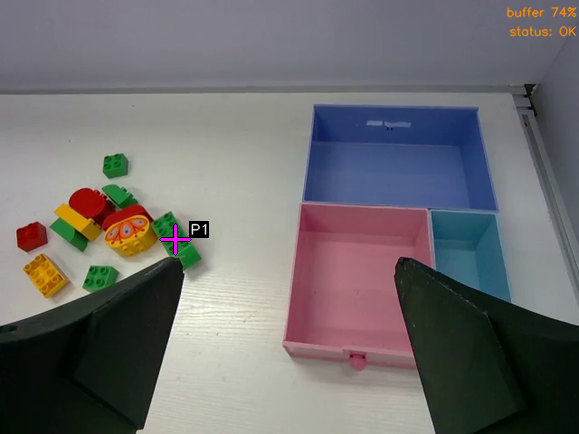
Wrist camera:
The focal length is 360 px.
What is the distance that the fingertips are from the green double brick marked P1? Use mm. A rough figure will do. 338 millimeters
